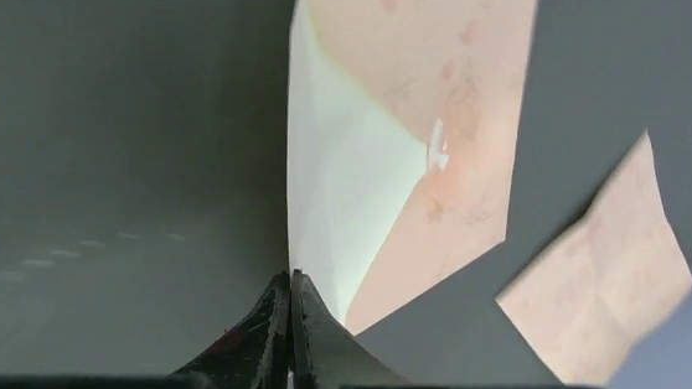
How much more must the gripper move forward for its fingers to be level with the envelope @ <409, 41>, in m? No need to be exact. 0.08
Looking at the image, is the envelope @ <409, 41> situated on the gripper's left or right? right
